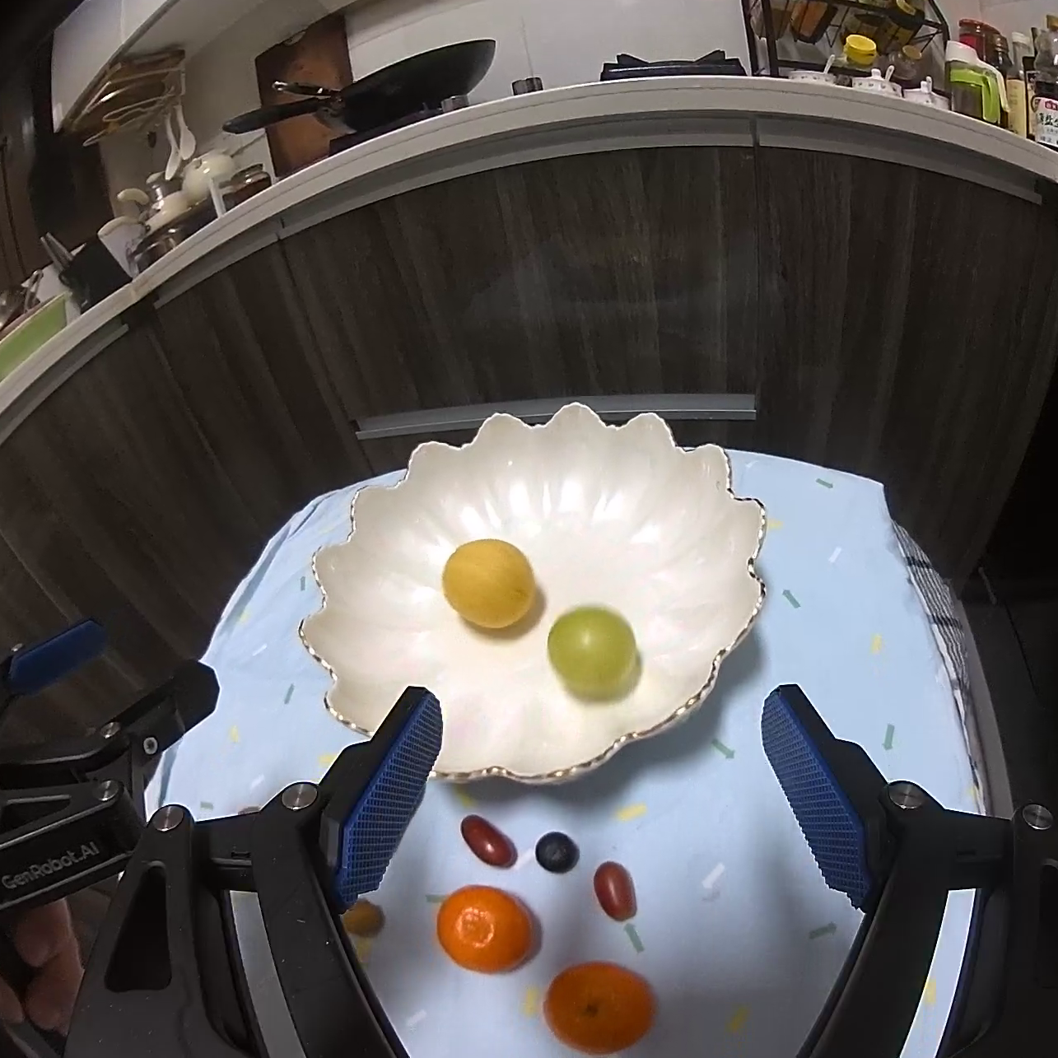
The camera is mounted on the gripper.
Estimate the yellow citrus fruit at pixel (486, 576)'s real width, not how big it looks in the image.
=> 2.3 inches
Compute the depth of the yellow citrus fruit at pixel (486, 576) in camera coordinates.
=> 11.6 inches
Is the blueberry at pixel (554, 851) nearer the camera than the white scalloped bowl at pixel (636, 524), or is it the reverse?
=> The blueberry
